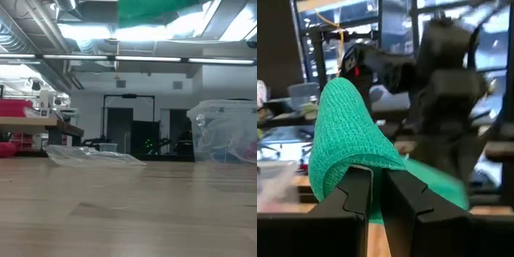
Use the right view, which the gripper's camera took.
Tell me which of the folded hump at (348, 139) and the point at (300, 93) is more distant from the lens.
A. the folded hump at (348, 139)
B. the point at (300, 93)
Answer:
B
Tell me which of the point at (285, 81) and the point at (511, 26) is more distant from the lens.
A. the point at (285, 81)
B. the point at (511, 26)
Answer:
A
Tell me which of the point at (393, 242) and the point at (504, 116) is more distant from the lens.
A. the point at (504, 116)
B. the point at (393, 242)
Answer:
A
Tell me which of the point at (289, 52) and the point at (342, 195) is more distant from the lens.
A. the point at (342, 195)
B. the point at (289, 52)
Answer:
B
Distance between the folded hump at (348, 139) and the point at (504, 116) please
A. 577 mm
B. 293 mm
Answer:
A
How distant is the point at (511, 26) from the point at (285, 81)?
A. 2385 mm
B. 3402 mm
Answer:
B
